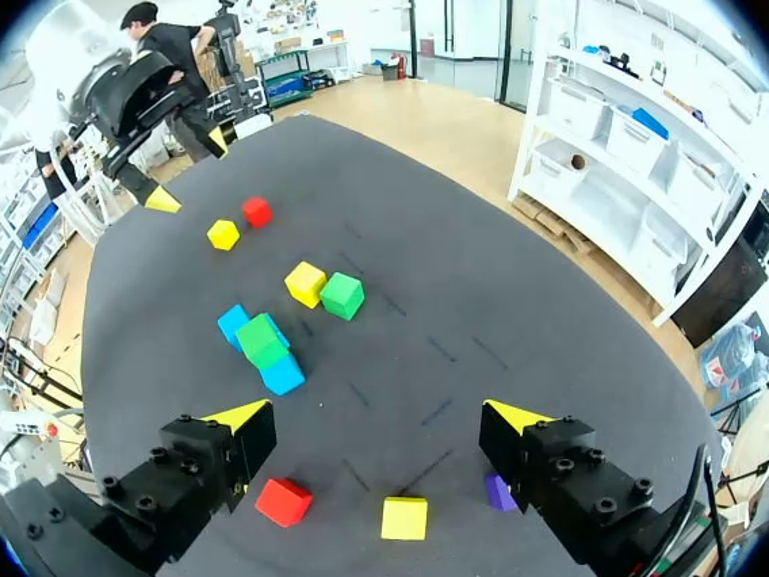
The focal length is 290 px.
Query: So to get the green cube at (341, 294) to the red cube at (284, 503), are we moving it closer to the camera or farther from the camera?
Result: closer
Query: To reach where the red cube at (284, 503) sits, must the small yellow cube at (224, 236) move closer to the camera or farther from the camera?
Result: closer
Query: With the small yellow cube at (224, 236) as the goal, is the required motion of the green cube at (341, 294) to the left or to the right in the image?
Result: left
Query: In the image, should the red cube at (284, 503) move up or down to reach the small yellow cube at (224, 236)?
Result: up
Query: With an aperture of 68 mm, is the gripper too narrow for the green cube at (341, 294)?
Result: no
Query: Tell me whether the red cube at (284, 503) needs to go down or up in the image to reach the green cube at (341, 294).
Result: up
